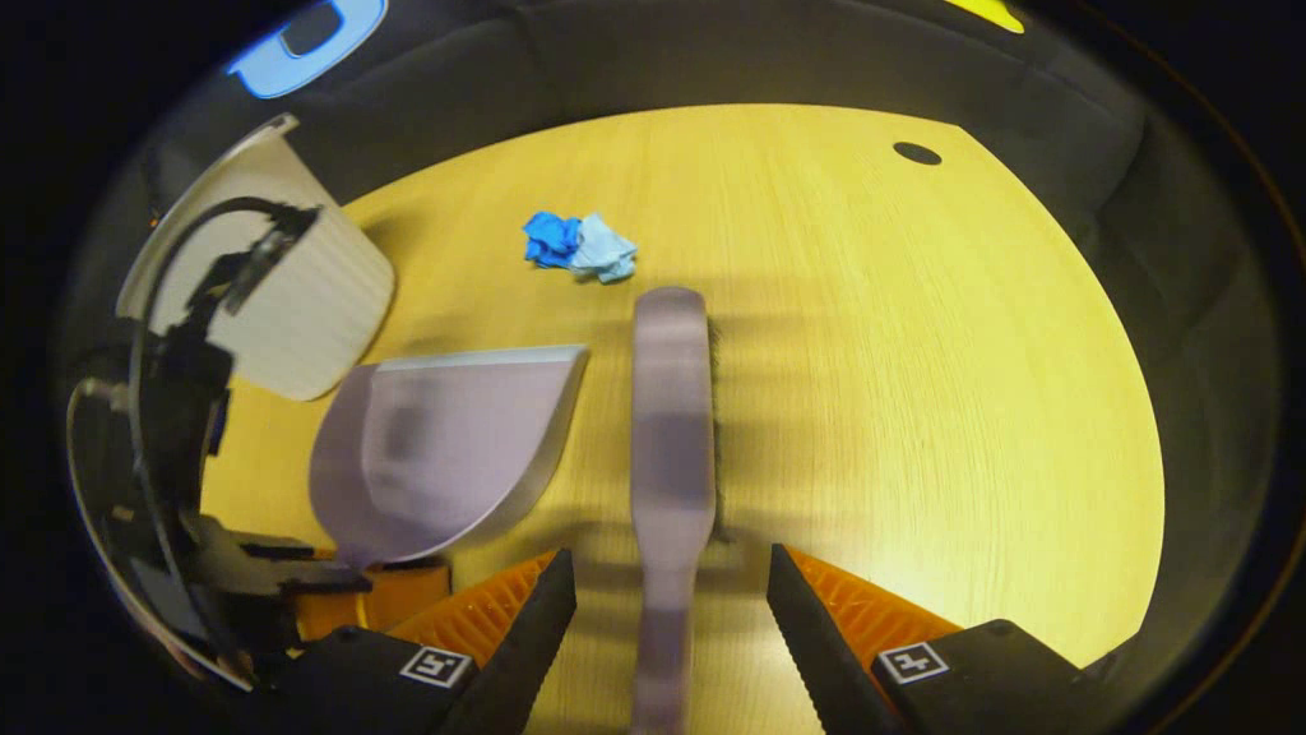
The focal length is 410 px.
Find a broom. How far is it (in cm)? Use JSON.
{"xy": [670, 451], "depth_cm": 15.8}
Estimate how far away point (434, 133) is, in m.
0.361
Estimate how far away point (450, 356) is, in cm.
23.8
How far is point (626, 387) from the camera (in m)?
0.223
